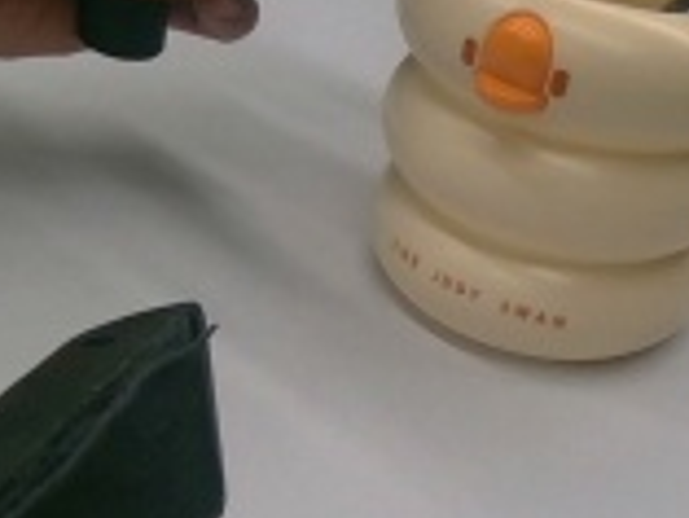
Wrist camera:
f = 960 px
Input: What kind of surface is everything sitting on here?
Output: It is a plain, pale white or light grey surface.
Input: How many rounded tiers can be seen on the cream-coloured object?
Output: Three rounded tiers can be seen.
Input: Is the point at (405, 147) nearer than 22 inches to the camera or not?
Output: Yes
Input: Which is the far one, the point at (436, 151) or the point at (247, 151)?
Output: The point at (247, 151)
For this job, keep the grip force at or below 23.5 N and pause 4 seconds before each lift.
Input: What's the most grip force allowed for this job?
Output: 23.5 N
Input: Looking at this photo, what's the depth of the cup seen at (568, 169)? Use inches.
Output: About 8.7 inches
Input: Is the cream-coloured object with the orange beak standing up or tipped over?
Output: It is standing upright.
